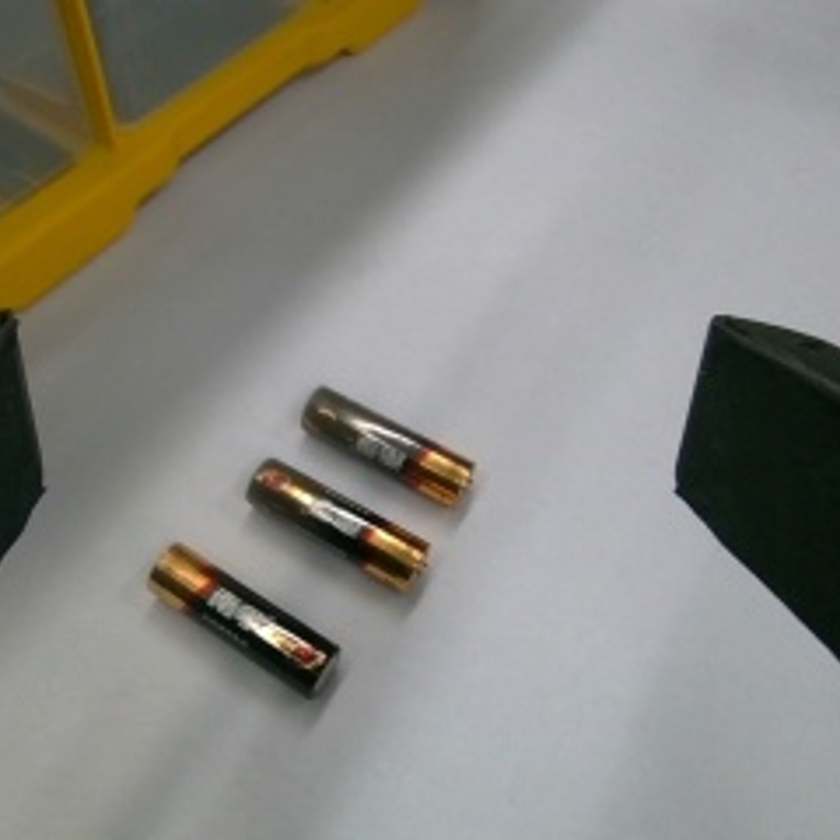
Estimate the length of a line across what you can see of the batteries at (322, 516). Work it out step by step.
Real size ≈ 5.0 cm
Edges: (252, 477), (423, 572)
Size in the image = √((423 - 252)² + (572 - 477)²) = 196 px
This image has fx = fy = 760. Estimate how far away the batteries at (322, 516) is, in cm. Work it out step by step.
Depth = focal length · real size / size in the image = 760 · 5.0 / 196 = 19.4 cm
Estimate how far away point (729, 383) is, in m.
0.09
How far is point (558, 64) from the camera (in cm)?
33.0
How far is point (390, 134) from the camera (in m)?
0.30
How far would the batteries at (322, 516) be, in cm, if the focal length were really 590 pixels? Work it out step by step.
Depth = focal length · real size / size in the image = 590 · 5.0 / 196 = 15.1 cm
